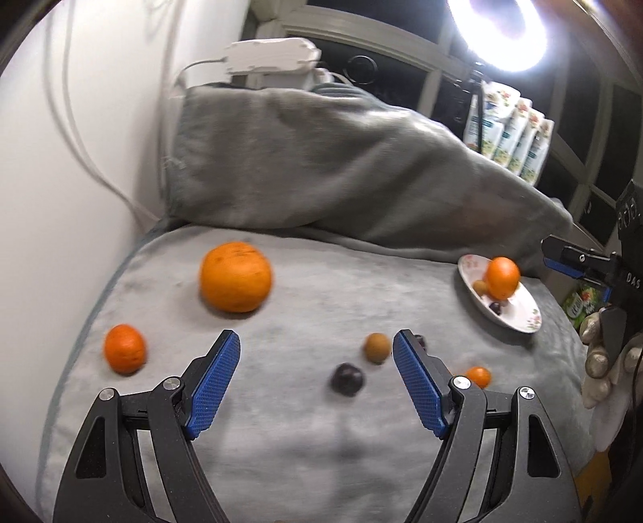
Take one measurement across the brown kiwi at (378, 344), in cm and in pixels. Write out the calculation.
Actual size ≈ 2.9 cm
Edge pixels: (371, 363), (383, 333)
Apparent size = √((383 − 371)² + (363 − 333)²) = 32 px
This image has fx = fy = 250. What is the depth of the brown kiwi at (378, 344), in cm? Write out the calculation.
Distance from the camera = focal length × actual size / apparent size = 250 × 2.9 / 32 = 22.7 cm
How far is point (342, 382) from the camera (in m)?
0.181
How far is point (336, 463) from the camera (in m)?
0.134
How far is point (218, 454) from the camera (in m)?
0.122
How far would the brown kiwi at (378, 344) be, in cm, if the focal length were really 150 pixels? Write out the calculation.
Distance from the camera = focal length × actual size / apparent size = 150 × 2.9 / 32 = 13.6 cm
